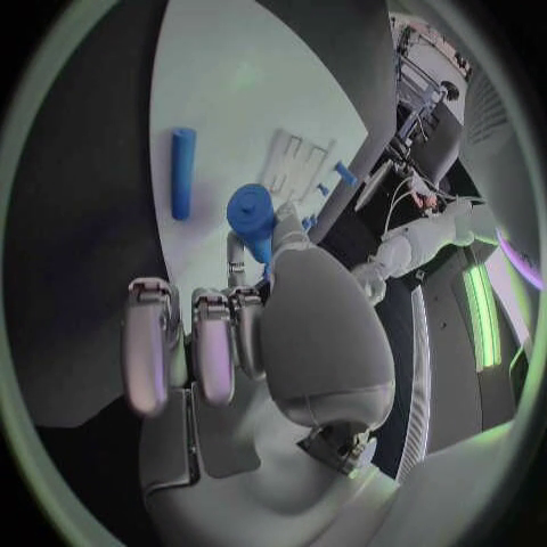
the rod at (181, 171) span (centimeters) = 5
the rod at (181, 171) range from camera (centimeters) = 7
